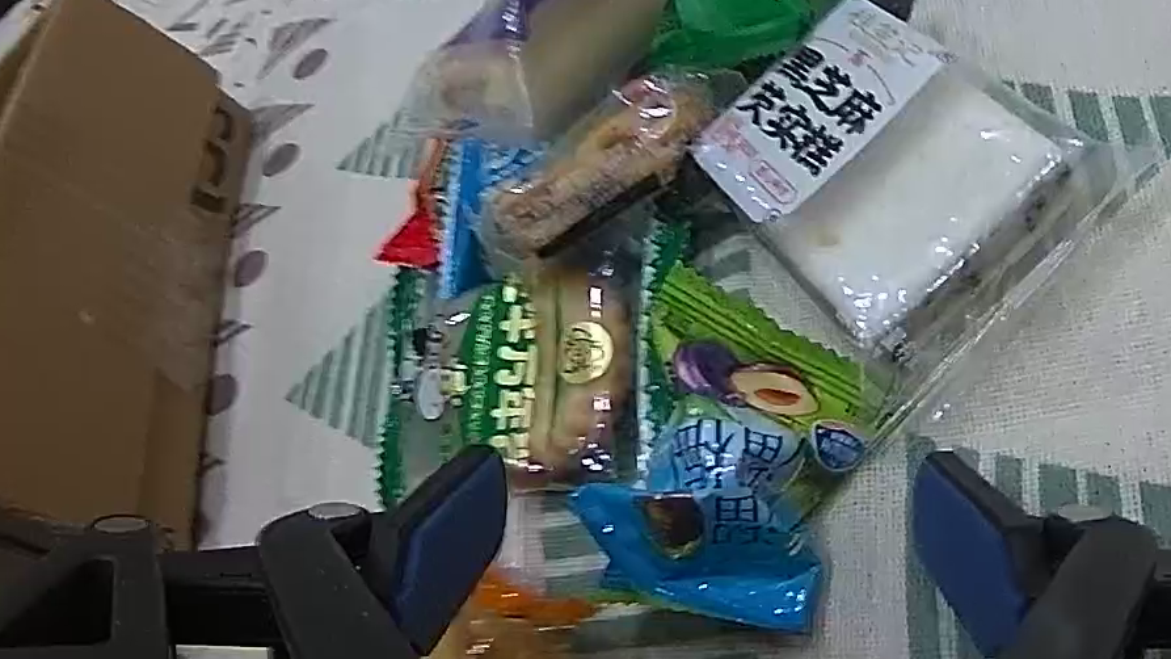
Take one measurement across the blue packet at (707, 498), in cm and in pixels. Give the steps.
Physical span ≈ 3.5 cm
Edge pixels: (678, 606), (732, 409)
Span in the image = sqrt((732 - 678)^2 + (606 - 409)^2) = 204 px
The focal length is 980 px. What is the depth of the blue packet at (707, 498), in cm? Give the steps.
Distance = focal length * physical span / span in the image = 980 * 3.5 / 204 = 16.8 cm
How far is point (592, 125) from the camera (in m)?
0.203
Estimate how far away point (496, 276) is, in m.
0.211
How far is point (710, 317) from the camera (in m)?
0.184
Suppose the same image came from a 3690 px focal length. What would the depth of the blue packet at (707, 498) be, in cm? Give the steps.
Distance = focal length * physical span / span in the image = 3690 * 3.5 / 204 = 63.3 cm
